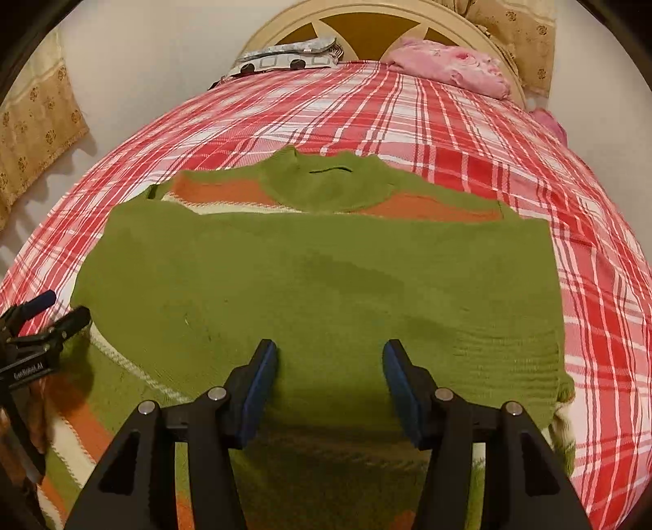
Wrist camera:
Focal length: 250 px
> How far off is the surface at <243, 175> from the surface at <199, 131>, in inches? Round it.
around 11 inches
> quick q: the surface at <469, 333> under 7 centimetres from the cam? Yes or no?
no
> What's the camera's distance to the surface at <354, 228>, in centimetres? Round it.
around 18 centimetres
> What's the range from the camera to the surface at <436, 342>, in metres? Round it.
around 0.12 metres
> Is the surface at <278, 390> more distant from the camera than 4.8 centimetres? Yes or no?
yes
